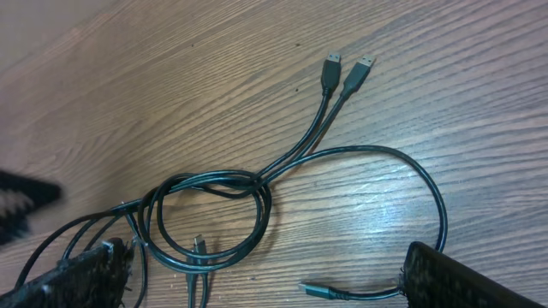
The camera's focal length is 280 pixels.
Question: At what distance from the camera does the spot at pixel (46, 204) appear? In meters, please. Use a full sentence.
Answer: The distance from the camera to the spot at pixel (46, 204) is 0.189 meters.

Question: Say the depth of the spot at pixel (171, 173). In meters, please. Use a full sentence.
Answer: By my estimate, the spot at pixel (171, 173) is 0.334 meters from the camera.

Question: Roughly how much farther back than the spot at pixel (135, 209) is the spot at pixel (55, 19)? In meters, please. Use a full sentence.
Answer: With the spot at pixel (135, 209) set to zero depth, the spot at pixel (55, 19) sits at 0.168 meters.

Question: In this image, is the spot at pixel (234, 121) over 0.2 meters away from the camera? Yes or no?
Answer: Yes

Question: Which one is more distant from the lens: the spot at pixel (351, 148) or the spot at pixel (217, 91)? Use a full sentence.
Answer: In terms of distance to the camera, between the spot at pixel (351, 148) and the spot at pixel (217, 91) the larger belongs to the spot at pixel (217, 91).

Question: Please estimate how far the spot at pixel (135, 209) lies from the spot at pixel (351, 148). In meters, please. Use a full sentence.
Answer: As the crow flies, the spot at pixel (135, 209) to the spot at pixel (351, 148) is 0.259 meters.

